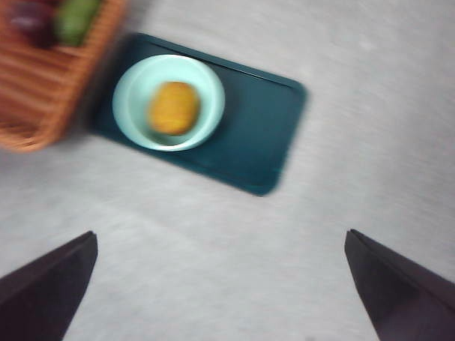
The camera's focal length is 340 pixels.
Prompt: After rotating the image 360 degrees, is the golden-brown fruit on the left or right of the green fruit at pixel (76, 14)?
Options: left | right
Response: right

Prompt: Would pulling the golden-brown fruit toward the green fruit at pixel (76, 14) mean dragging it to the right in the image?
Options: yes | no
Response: no

